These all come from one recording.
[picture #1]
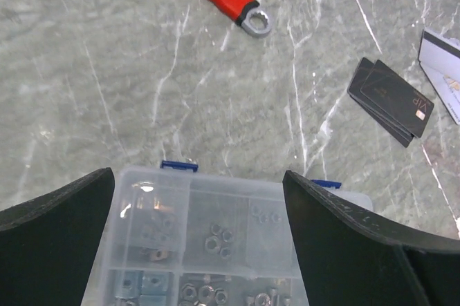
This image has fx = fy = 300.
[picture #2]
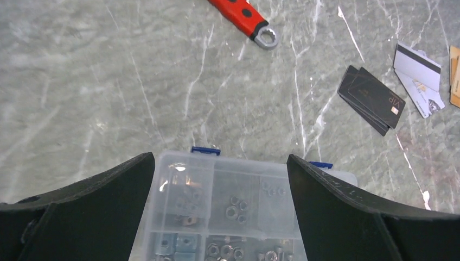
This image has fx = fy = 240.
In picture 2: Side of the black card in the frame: right.
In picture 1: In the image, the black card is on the right.
